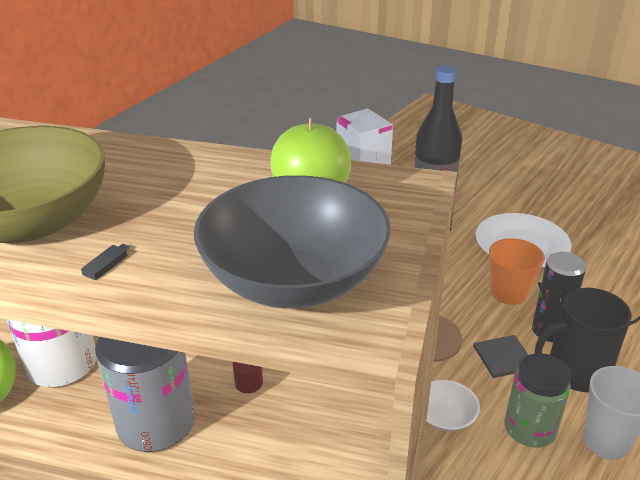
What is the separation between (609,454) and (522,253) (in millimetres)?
356

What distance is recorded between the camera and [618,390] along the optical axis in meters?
0.896

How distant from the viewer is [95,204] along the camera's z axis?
0.638m

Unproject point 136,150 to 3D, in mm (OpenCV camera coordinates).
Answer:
(-185, -90, 718)

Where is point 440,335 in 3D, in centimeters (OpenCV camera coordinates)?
(17.9, 14.2, 106.1)

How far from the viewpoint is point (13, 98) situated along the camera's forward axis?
10.443ft

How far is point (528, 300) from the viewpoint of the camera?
113.0 cm

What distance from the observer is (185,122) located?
3696 mm

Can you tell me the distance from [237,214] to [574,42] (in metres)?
4.006

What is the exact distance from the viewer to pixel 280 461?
2.108 ft

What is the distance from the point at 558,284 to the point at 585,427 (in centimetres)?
19.6

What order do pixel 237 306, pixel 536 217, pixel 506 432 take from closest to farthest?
pixel 237 306 → pixel 506 432 → pixel 536 217

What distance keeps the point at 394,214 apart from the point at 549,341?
1.748 ft

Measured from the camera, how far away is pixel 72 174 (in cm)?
64.6

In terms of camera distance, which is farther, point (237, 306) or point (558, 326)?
point (558, 326)

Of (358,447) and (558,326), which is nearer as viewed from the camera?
(358,447)

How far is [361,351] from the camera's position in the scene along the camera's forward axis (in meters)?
0.487

